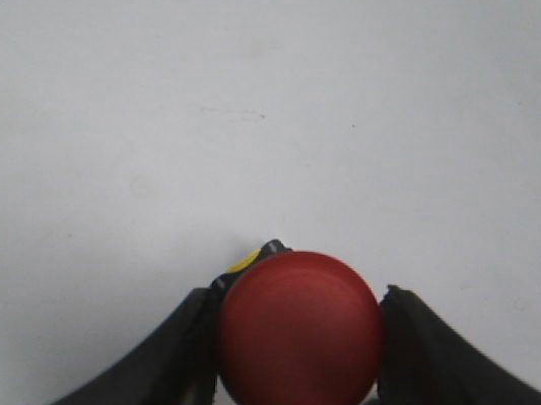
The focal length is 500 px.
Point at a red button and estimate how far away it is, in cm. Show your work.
Pixel: (301, 335)
Edges: (219, 340), (382, 340)
Size in the image = 382 - 219 = 163 px
Actual size ≈ 3.7 cm
Depth = focal length · actual size / size in the image = 500 · 3.7 / 163 = 11.3 cm
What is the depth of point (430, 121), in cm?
22.1
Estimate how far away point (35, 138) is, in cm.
17.2
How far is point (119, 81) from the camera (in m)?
0.184
